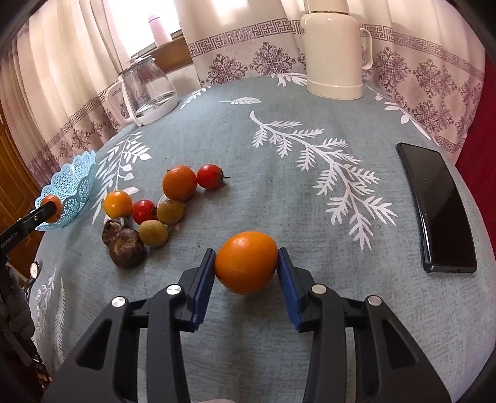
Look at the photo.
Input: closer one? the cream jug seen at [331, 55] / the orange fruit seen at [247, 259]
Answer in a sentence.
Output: I'd say the orange fruit.
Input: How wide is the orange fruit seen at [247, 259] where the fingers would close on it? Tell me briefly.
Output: Approximately 4.0 cm.
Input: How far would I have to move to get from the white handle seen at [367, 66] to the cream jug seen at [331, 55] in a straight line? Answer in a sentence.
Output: That's roughly 11.4 cm.
